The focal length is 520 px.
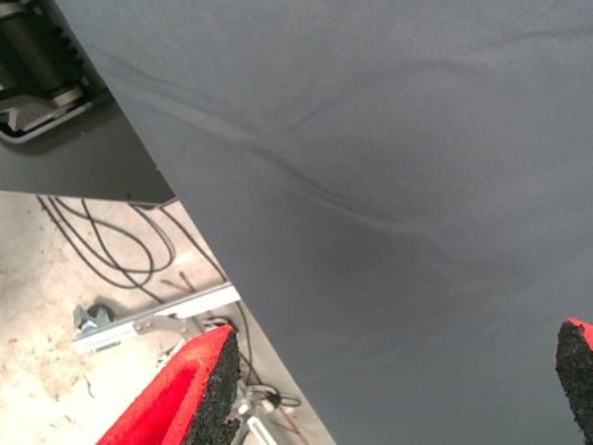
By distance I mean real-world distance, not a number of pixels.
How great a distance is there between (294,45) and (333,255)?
0.123 meters

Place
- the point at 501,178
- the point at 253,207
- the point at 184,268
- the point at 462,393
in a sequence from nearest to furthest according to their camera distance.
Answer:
the point at 501,178
the point at 253,207
the point at 462,393
the point at 184,268

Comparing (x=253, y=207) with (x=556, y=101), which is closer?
(x=556, y=101)

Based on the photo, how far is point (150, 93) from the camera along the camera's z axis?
0.279 m

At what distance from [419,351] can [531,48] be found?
0.652 feet

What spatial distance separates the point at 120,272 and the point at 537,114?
1440mm

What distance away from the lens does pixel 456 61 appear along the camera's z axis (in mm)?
249

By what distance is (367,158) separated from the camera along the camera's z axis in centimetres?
27.9

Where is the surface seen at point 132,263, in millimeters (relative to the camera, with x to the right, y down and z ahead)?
(-464, 117, 1516)

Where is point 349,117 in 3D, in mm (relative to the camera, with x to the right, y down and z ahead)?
(28, -56, 270)

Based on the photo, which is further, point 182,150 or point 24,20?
point 24,20

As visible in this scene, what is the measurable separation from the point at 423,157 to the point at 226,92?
0.110 meters

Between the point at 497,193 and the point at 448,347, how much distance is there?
0.371 ft

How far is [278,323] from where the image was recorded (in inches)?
13.25

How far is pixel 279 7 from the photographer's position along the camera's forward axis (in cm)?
25.0

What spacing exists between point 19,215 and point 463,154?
148.4cm

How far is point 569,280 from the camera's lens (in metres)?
0.296

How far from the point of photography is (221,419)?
0.089 m

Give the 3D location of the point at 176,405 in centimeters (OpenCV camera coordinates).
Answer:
(-1.8, 2.8, 8.1)

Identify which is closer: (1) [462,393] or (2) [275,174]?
(2) [275,174]

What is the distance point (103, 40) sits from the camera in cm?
26.9

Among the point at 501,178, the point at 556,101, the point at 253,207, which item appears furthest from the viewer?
the point at 253,207

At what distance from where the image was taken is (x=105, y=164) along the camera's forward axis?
0.975 meters
